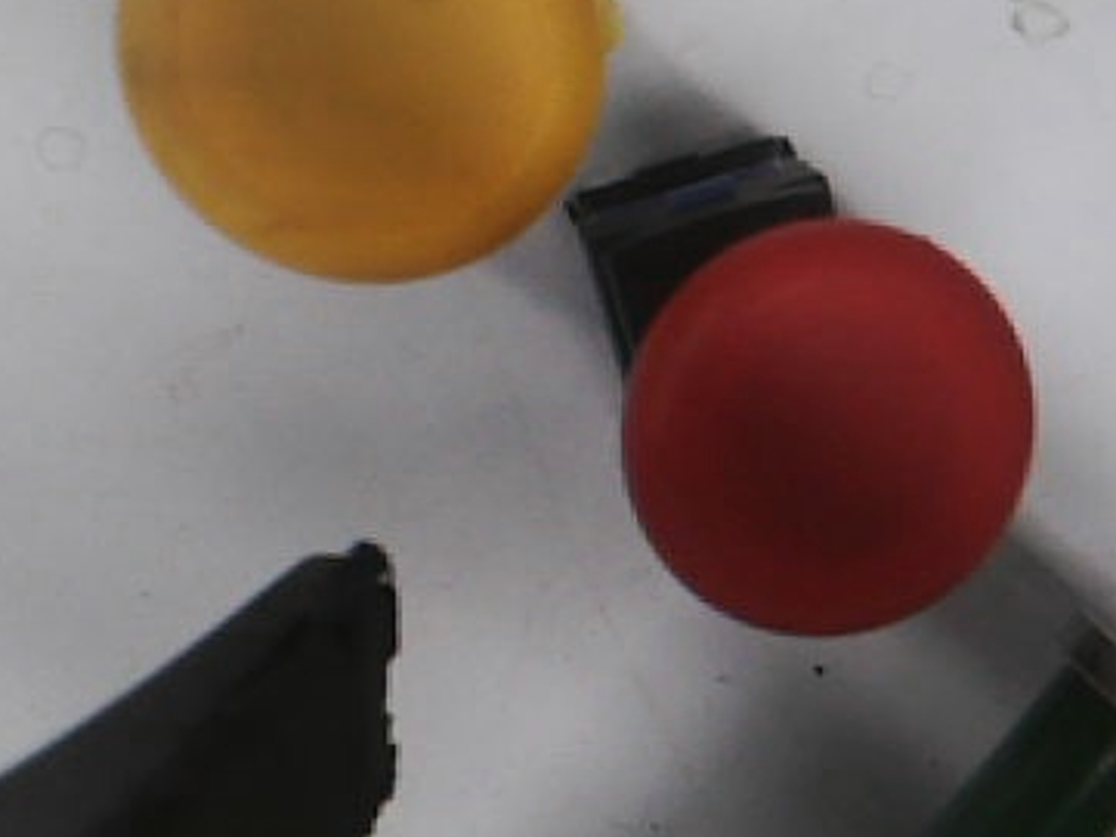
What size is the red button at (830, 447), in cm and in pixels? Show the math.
Physical size ≈ 3.8 cm
Edge pixels: (830, 220), (830, 631)
Size in the image = 631 - 220 = 411 px
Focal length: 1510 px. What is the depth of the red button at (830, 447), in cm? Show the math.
Depth = focal length * physical size / size in the image = 1510 * 3.8 / 411 = 14.0 cm
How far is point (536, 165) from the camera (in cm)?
12.9
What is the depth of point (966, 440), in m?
0.14
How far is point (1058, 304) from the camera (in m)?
0.22
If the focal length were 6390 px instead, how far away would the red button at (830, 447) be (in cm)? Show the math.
Depth = focal length * physical size / size in the image = 6390 * 3.8 / 411 = 59.1 cm
